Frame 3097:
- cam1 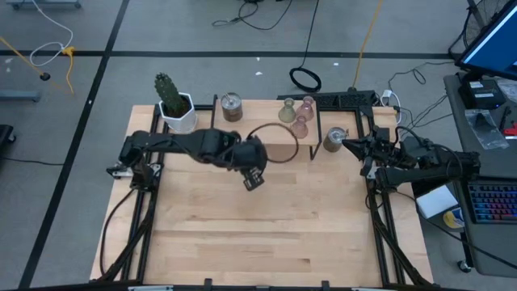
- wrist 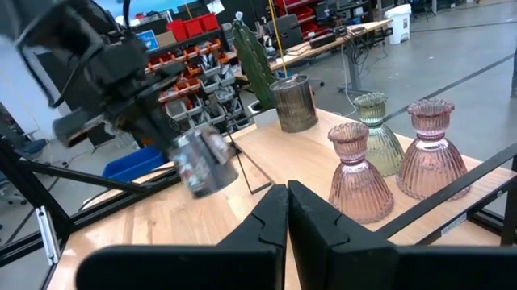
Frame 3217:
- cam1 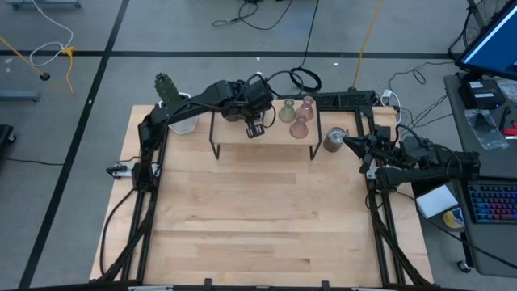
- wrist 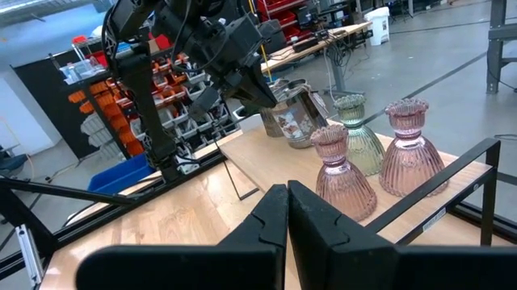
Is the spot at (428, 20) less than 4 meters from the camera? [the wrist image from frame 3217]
No
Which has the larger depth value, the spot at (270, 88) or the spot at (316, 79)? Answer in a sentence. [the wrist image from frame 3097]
The spot at (316, 79) sits farther back.
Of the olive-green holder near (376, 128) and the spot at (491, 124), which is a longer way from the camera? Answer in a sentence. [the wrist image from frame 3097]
The more distant is the spot at (491, 124).
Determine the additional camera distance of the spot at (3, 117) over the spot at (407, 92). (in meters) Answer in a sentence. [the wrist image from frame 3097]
That's about 1.1 meters.
